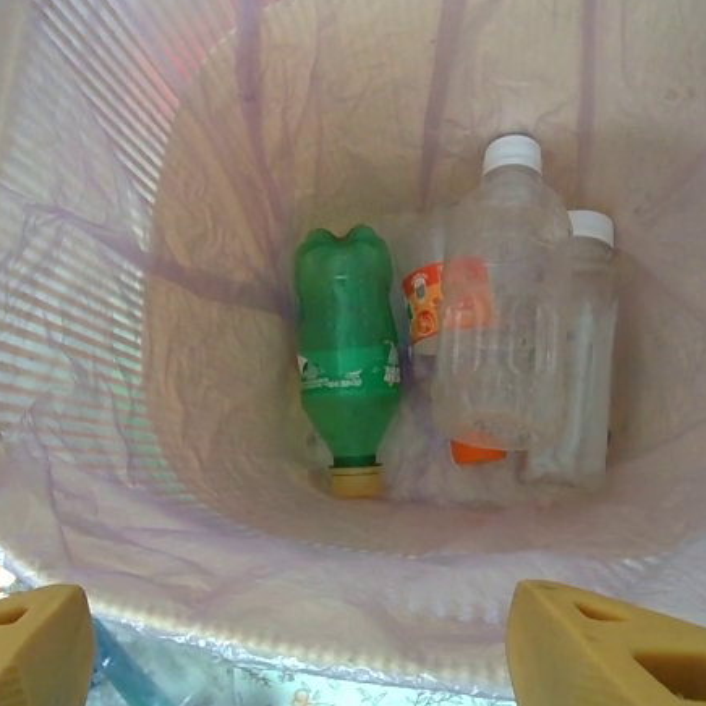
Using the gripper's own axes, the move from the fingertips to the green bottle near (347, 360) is 2.9 cm right, 8.2 cm down and 27.4 cm forward.
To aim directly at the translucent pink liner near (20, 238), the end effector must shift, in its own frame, up.
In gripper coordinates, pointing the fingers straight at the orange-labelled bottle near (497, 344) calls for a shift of 10.4 cm right and 5.7 cm down.
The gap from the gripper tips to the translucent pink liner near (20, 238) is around 14.3 cm.
